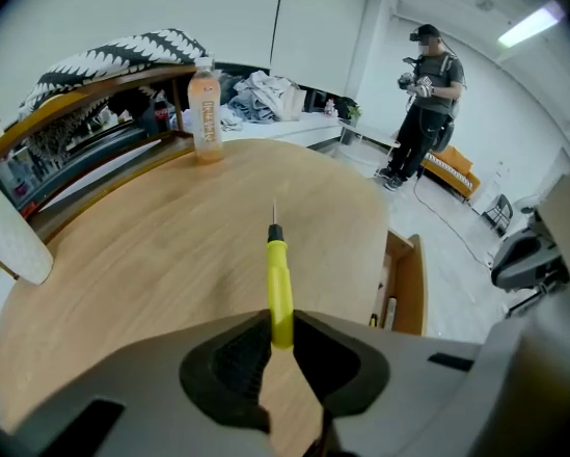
**How far does pixel column 234, row 275 lie from the point of view of this shot in cm? Tell me briefly.**
That's 16.9 centimetres.

**What's the length of the vector from pixel column 234, row 275 to pixel column 340, row 265 in cm? Tell me briefly.**
It comes to 13.4 centimetres.

**closer to camera: pixel column 205, row 181 or pixel column 254, row 146? Tell me briefly.**
Pixel column 205, row 181 is closer to the camera.

**Is pixel column 378, row 107 or pixel column 198, row 193 the nearer one? Tell me briefly.**
Pixel column 198, row 193 is the nearer one.

**camera to pixel column 322, row 146 longer than camera to pixel column 340, row 265?**
Yes

**What distance separates pixel column 198, row 193 from pixel column 205, row 181 in cm? Tell me briefly.**
About 4.3 centimetres apart.

**Give an estimate of the distance between pixel column 378, row 107 and pixel column 322, row 146. I need it in cm. Tell me briefly.**
They're about 203.5 centimetres apart.

